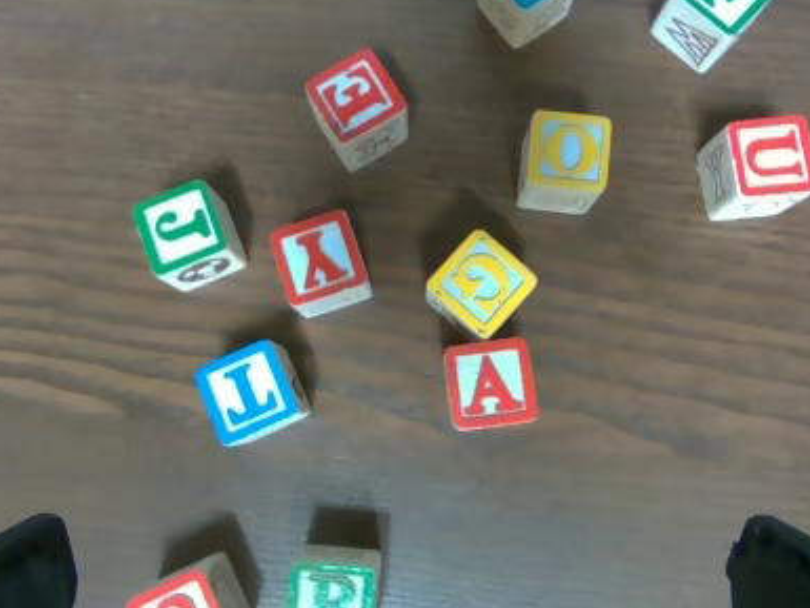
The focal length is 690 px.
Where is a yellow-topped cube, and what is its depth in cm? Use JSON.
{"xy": [482, 282], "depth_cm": 24.8}
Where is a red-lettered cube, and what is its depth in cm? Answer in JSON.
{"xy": [322, 274], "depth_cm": 25.0}
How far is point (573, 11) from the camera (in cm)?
29.4
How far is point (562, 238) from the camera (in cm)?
28.0
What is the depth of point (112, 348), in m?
0.28
